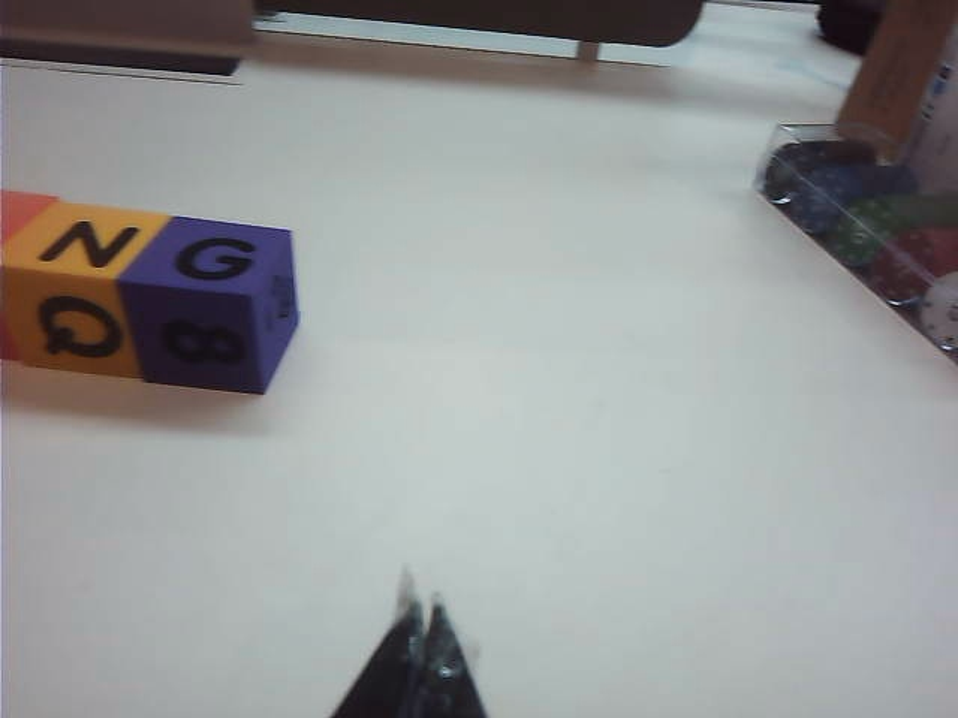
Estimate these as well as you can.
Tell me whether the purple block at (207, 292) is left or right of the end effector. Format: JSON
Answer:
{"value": "left"}
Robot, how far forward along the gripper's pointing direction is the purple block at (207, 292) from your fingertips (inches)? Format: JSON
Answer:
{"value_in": 7}
